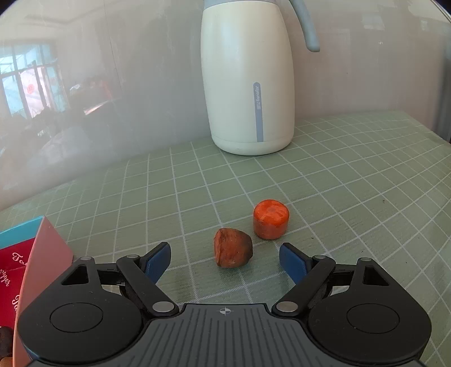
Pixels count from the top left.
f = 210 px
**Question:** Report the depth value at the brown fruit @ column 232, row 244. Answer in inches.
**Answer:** 5.7 in

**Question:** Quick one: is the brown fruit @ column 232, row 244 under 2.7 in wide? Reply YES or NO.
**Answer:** YES

